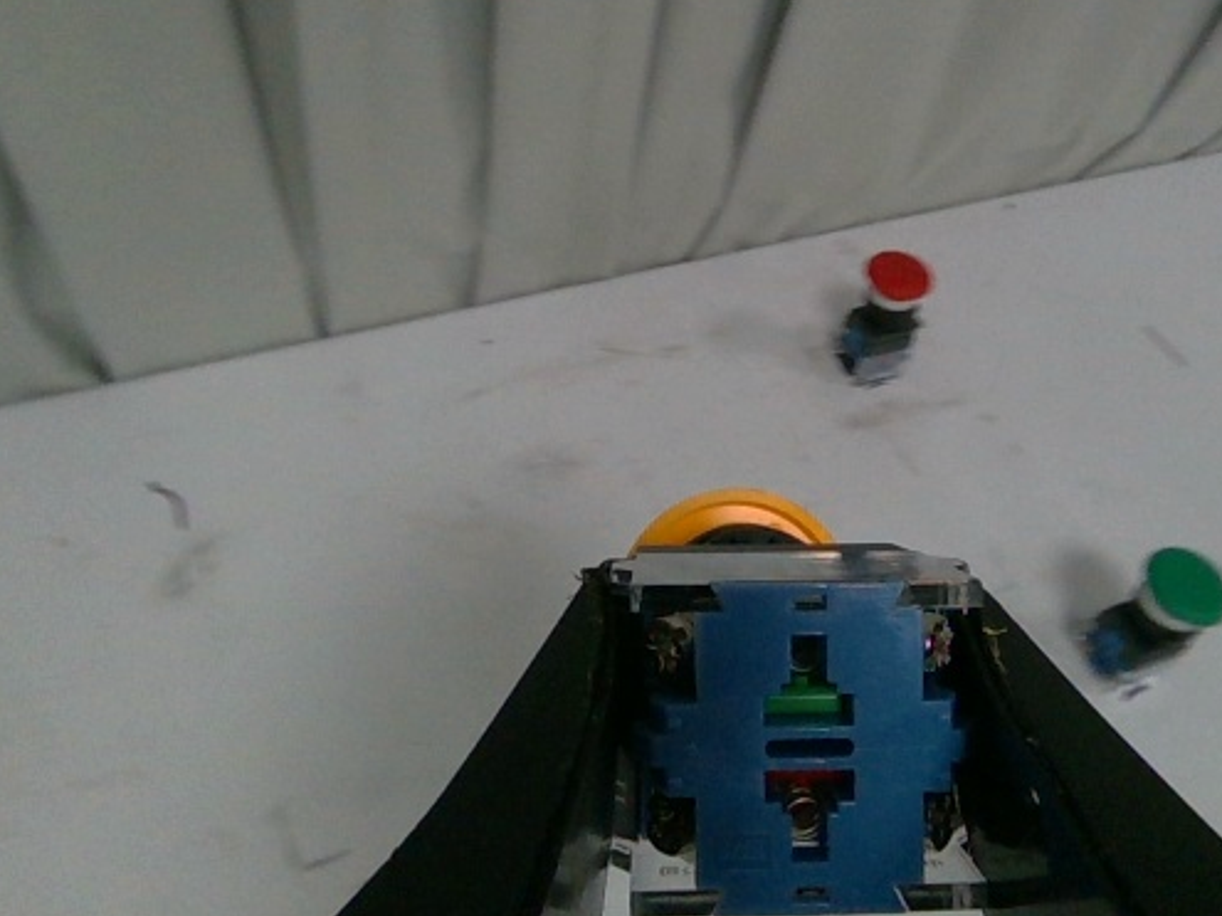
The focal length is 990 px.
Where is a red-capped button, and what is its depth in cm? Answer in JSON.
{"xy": [899, 277], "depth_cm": 53.7}
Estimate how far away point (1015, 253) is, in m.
0.667
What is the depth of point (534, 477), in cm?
51.0
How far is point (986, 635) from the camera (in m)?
0.087
